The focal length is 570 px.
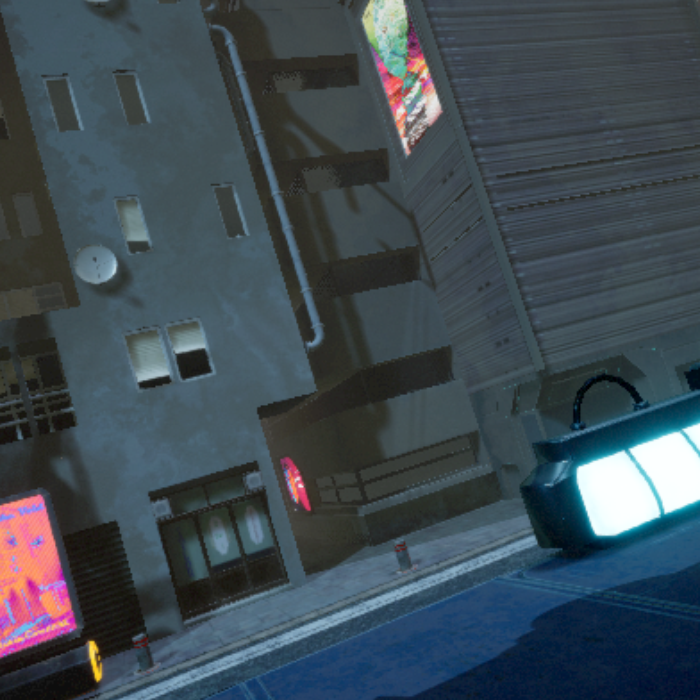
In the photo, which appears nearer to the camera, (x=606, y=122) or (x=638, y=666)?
(x=638, y=666)

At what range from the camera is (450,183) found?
1523 centimetres

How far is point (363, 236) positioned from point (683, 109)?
9.46 m

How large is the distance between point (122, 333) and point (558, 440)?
11300 millimetres

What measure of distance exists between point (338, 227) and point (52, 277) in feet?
27.0

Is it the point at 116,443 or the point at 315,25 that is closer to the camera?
the point at 116,443

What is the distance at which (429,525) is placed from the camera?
14706 mm

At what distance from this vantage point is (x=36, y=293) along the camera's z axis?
15.8 metres

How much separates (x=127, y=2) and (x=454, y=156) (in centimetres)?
851

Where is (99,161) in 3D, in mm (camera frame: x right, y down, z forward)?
(-5578, -4089, 12697)

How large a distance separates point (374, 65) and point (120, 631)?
1614 centimetres

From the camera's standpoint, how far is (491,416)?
50.8 ft

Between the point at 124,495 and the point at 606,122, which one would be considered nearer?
the point at 124,495

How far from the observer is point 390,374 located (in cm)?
1613

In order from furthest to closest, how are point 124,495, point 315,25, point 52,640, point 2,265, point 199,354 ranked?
point 315,25, point 2,265, point 199,354, point 124,495, point 52,640

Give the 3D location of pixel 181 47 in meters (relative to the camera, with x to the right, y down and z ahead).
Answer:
(-4.09, -7.09, 14.19)

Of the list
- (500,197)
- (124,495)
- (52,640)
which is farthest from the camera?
(500,197)

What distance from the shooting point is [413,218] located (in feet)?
55.8

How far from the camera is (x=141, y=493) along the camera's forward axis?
11.1 m

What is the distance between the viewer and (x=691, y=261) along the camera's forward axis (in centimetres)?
1619

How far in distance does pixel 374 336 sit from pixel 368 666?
14.2 meters

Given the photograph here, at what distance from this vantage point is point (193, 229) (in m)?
13.1

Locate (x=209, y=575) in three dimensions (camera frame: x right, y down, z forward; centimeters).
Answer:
(-299, 481, 1143)
